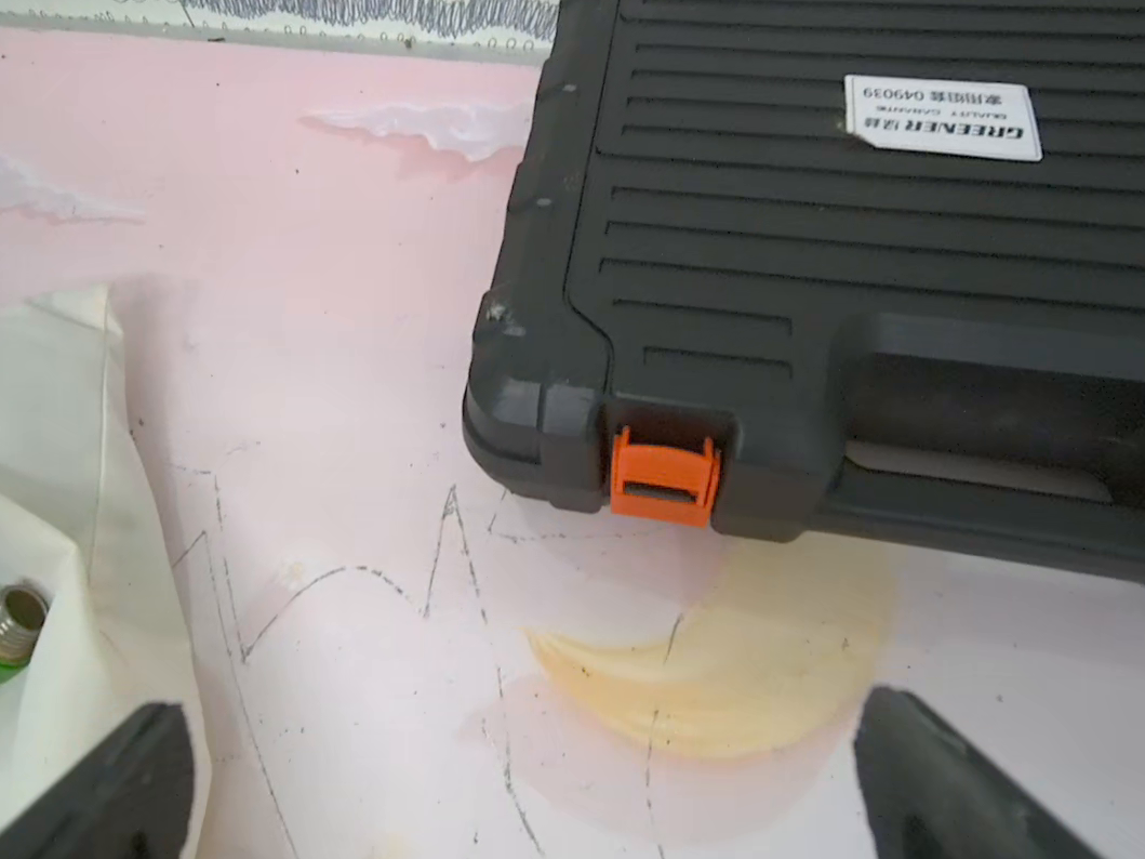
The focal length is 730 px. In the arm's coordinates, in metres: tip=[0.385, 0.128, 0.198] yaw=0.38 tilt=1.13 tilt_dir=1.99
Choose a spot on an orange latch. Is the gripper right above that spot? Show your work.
Orange latch: at (668, 481)
Spot straight below the gripper: (573, 855)
Gap right in the image ≈ 0.037 m
Gap up in the image ≈ 0.094 m
Image right, in the arm's axes = (cos(yaw), sin(yaw)) = (cos(0.38), sin(0.38)) = (0.929, 0.371)
Image up, in the arm's axes = (-sin(yaw), cos(yaw)) = (-0.371, 0.929)
Move = gap right * image right + gap up * image up = 0.037 * (0.929, 0.371) + 0.094 * (-0.371, 0.929) = (-0.001, 0.101) m
Target = tip + move = (0.385, 0.128) + (-0.001, 0.101) = (0.384, 0.229) m
Length of the move = sqrt((-0.001)^2 + 0.101^2) = 0.101 m
Lined up (within 0.02 m)? 0.101 >= 0.02, so no
